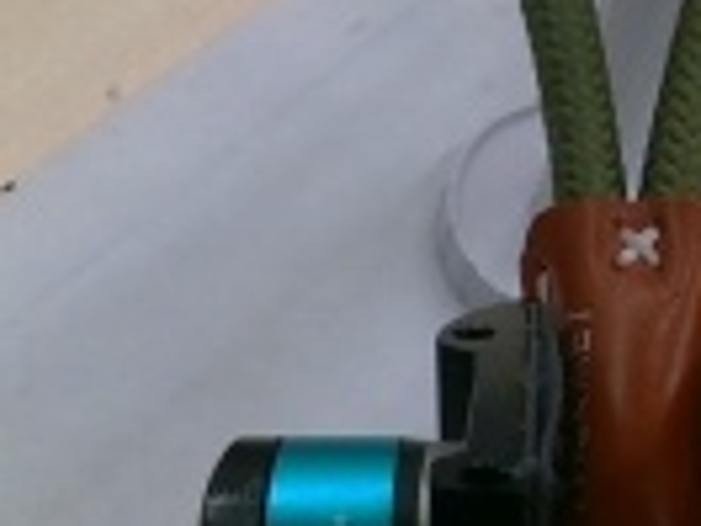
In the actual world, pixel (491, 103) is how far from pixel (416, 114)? That's roughly 1.8 cm.
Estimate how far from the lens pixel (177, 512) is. Roughly 23.1 cm from the viewpoint.
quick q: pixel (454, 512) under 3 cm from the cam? No
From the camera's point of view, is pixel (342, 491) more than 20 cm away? No
